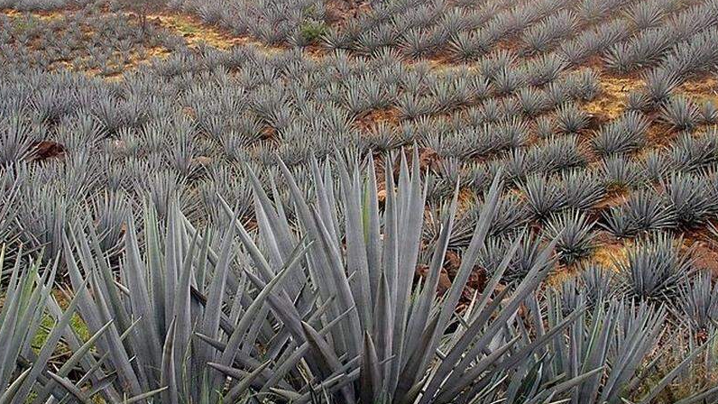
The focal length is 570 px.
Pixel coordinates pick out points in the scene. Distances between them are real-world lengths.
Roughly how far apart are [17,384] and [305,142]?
15.7 ft

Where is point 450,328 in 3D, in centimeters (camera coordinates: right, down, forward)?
(38, 53, 250)

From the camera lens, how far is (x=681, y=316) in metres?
3.15

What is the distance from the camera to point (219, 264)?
1457 millimetres

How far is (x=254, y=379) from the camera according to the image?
139cm

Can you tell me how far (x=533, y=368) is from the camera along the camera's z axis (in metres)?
1.58

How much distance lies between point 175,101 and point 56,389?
263 inches

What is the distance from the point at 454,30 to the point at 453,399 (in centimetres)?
890

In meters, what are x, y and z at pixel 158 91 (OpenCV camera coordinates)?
(-2.92, -1.60, 7.95)

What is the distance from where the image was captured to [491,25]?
30.7 feet

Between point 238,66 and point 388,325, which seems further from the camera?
point 238,66

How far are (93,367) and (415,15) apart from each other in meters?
9.85

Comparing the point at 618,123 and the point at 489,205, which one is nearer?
the point at 489,205

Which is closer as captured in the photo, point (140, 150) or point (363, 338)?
point (363, 338)

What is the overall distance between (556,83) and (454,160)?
267 centimetres

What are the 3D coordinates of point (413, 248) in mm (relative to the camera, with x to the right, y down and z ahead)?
(142, 122, 1565)

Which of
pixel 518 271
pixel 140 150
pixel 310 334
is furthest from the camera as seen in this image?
pixel 140 150

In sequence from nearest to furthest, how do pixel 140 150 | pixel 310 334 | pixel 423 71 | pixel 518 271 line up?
pixel 310 334, pixel 518 271, pixel 140 150, pixel 423 71

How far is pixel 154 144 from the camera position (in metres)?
5.60

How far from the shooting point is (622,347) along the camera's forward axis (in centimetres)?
186

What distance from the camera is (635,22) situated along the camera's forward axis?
8858mm

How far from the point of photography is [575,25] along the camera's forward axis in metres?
9.23

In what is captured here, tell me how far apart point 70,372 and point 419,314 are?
1356 millimetres
